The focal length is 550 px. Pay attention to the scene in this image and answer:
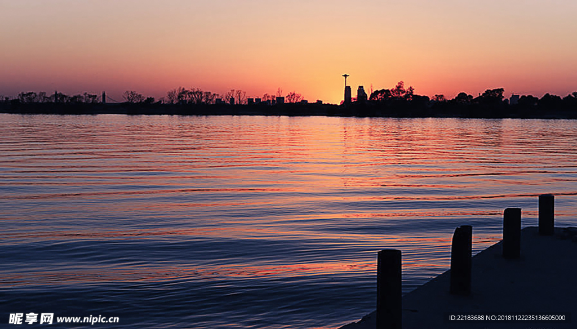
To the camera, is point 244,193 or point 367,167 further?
point 367,167

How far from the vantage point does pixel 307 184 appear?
30.0 metres

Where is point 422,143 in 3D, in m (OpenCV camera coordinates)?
(17.19, -2.63, 70.38)

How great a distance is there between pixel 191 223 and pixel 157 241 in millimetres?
3046

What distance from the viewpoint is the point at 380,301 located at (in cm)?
711

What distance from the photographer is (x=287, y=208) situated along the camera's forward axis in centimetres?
2203

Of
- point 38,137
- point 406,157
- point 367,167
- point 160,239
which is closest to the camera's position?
point 160,239

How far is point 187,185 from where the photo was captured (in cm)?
2884

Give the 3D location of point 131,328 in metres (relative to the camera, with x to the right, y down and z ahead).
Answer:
(-2.74, 2.84, 9.56)

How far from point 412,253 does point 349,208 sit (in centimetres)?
782

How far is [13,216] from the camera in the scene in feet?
65.2

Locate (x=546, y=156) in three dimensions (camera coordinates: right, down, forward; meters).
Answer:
(24.12, -0.76, 51.38)

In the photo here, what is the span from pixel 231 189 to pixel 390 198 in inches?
312

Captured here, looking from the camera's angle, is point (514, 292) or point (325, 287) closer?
point (514, 292)

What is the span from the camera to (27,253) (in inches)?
573

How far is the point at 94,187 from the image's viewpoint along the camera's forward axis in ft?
89.2

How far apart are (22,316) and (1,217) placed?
1092 centimetres

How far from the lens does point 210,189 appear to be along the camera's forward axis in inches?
1089

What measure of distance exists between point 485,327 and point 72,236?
1305cm

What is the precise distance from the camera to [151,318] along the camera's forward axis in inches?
388

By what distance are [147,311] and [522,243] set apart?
27.8 feet

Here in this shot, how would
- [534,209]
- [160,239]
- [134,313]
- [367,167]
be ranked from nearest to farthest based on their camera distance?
[134,313] < [160,239] < [534,209] < [367,167]

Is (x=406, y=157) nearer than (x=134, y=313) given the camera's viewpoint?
No
